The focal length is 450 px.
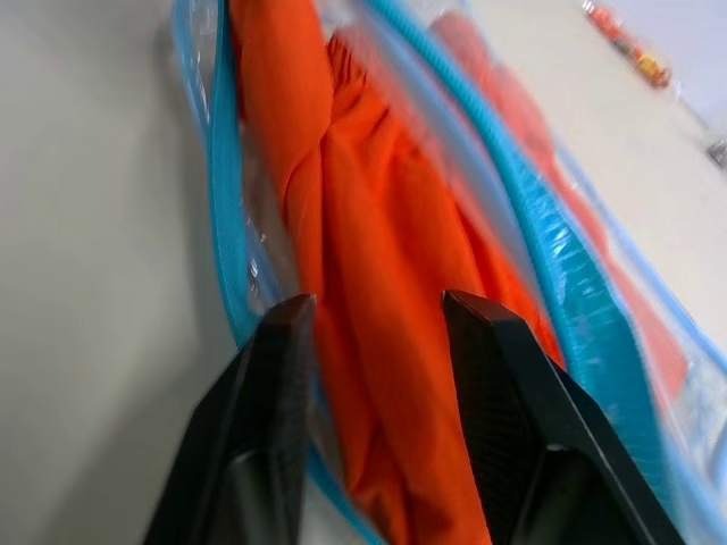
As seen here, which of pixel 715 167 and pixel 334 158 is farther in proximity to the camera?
pixel 715 167

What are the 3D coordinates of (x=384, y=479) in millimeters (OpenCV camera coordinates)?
(6, 45, 97)

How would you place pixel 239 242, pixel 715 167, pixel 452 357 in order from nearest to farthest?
pixel 452 357 → pixel 239 242 → pixel 715 167

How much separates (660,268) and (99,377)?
349 mm

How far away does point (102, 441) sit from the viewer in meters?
0.104

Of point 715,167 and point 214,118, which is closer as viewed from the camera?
point 214,118

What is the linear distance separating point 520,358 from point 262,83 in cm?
9.6

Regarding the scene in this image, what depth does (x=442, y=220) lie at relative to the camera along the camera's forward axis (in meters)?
0.136

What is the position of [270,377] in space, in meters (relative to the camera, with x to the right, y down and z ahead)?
(-0.013, 0.016, 0.067)

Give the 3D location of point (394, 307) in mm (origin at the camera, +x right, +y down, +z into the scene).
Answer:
(9, 8, 110)

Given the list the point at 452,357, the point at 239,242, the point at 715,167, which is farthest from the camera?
the point at 715,167

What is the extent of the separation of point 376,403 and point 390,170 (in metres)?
0.074

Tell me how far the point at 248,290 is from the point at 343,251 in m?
0.027

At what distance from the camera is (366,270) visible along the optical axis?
11.5 centimetres

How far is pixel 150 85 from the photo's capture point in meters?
0.168

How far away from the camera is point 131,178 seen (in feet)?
0.476

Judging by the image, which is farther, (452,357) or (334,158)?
(334,158)

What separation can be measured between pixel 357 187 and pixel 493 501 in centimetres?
8.4

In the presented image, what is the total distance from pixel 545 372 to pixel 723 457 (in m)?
0.241

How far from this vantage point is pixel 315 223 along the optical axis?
118 millimetres

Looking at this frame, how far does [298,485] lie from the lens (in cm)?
7.2

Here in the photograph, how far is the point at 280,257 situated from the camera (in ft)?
0.404

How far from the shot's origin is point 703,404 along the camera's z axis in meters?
0.249
